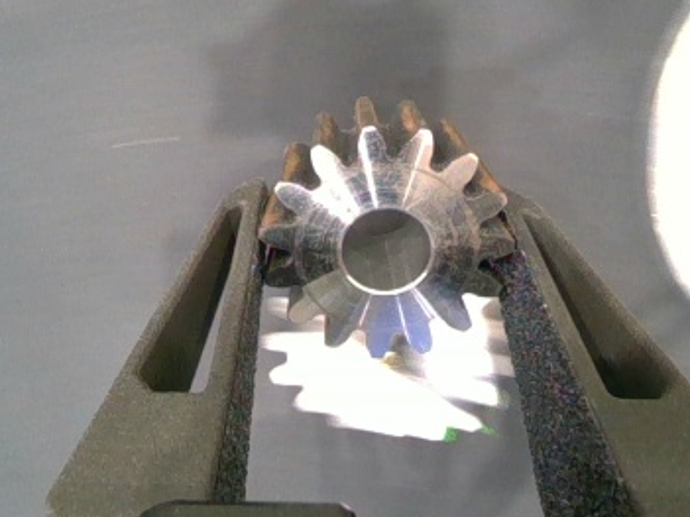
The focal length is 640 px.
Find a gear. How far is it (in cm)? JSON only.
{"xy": [388, 240], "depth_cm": 10.5}
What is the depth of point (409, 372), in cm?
18.0
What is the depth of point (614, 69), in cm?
16.6
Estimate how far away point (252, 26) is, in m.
0.16
